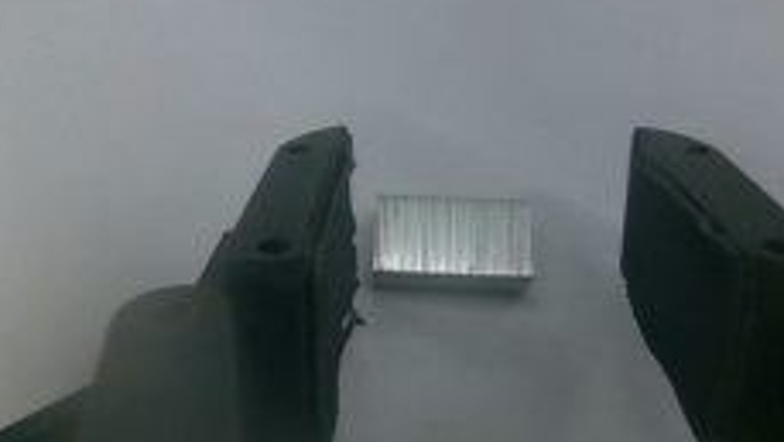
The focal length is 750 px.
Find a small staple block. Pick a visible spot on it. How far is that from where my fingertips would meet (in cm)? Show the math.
Where the fingertips would meet: pixel (482, 183), depth ≈ 11.2 cm
Small staple block: pixel (453, 241), depth ≈ 11.2 cm
Forward = object depth - fingertip depth = 11.2 - 11.2 = 0.0 cm
Right of the fingertips ≈ -0.4 cm
Down from the fingertips ≈ 0.9 cm
Total distance = √(forward² + right² + down²) = √(0.0² + (-0.4)² + 0.9²) = 1.0 cm
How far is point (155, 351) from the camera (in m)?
0.063
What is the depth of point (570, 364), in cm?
11.2
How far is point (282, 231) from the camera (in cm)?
7.4
